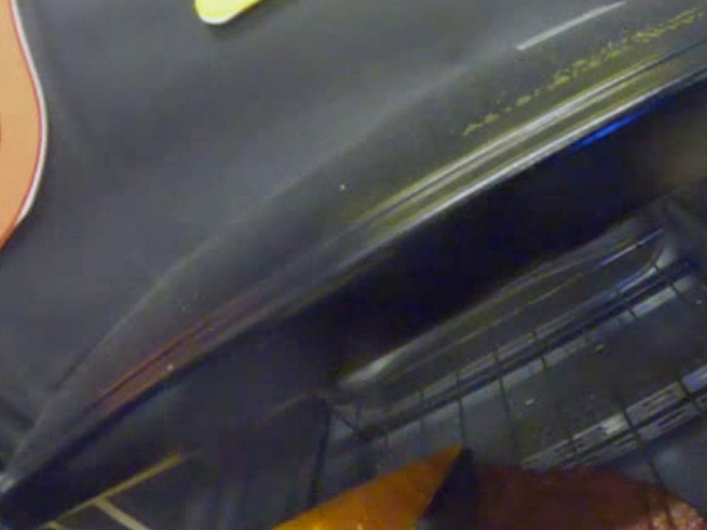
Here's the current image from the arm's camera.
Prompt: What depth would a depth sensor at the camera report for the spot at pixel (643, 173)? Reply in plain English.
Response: The z-distance from the camera to the spot at pixel (643, 173) is 0.060 m.

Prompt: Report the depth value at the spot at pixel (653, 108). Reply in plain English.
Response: In camera coordinates, the spot at pixel (653, 108) has a depth of 0.056 m.

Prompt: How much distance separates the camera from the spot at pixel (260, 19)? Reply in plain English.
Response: The z-distance from the camera to the spot at pixel (260, 19) is 0.420 m.

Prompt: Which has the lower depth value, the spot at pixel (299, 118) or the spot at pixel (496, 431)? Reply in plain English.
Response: Looking at the spot at pixel (299, 118) and the spot at pixel (496, 431), the camera sits closer to the spot at pixel (496, 431).

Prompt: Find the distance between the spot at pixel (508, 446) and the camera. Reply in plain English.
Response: The distance from the camera to the spot at pixel (508, 446) is 0.211 m.

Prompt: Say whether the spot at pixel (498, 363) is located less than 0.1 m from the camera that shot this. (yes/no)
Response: No

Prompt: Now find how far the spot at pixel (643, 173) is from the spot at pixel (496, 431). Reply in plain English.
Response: The direct distance between the spot at pixel (496, 431) and the spot at pixel (643, 173) works out to 0.190 m.

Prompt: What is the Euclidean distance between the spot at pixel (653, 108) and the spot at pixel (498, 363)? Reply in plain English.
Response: The vector from the spot at pixel (653, 108) to the spot at pixel (498, 363) has a length of 0.217 m.

